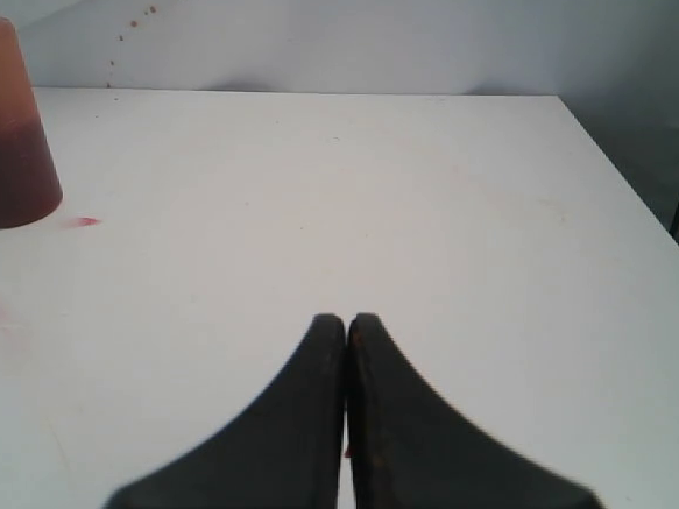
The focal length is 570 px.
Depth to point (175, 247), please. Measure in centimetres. 44.4 cm.
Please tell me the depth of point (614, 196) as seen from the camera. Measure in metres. 0.526 m.
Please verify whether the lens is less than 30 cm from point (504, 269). No.
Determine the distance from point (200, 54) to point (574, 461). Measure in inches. 23.4 in.
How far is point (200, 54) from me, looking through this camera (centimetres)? 68.7 cm.
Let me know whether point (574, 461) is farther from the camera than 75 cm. No.
